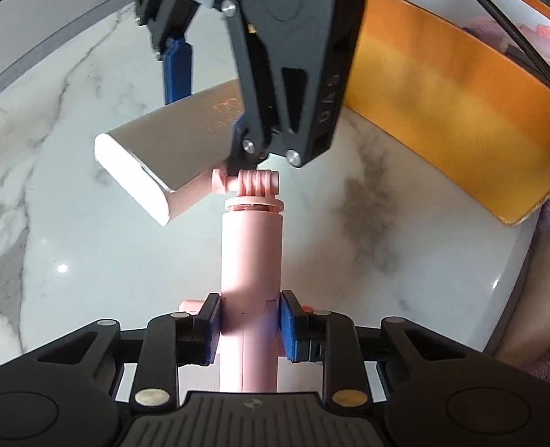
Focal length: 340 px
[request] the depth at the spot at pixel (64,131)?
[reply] Somewhere near 11.4 inches.
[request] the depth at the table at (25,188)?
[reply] Somewhere near 10.2 inches.
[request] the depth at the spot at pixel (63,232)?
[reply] Somewhere near 9.4 inches.
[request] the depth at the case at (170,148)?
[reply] Somewhere near 6.5 inches.
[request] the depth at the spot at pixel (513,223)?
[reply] Somewhere near 8.8 inches.
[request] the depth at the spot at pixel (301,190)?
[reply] Somewhere near 9.9 inches.
